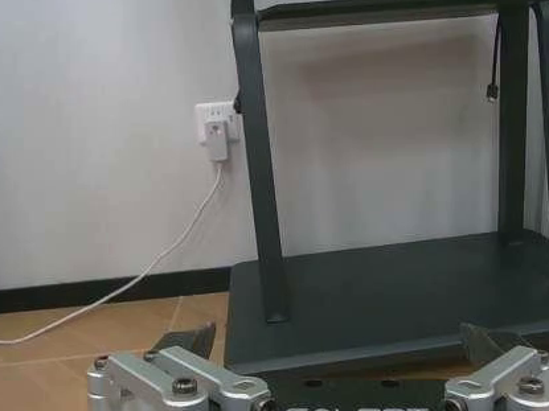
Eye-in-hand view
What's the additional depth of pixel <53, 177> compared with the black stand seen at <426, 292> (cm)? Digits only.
25
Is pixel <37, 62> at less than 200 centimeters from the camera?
Yes
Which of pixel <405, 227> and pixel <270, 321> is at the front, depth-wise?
pixel <270, 321>
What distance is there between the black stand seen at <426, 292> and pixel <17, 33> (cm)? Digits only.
95
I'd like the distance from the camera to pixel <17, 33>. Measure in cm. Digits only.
108
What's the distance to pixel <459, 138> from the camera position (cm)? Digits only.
113
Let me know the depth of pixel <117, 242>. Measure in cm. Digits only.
120
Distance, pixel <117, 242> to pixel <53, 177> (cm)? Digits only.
19
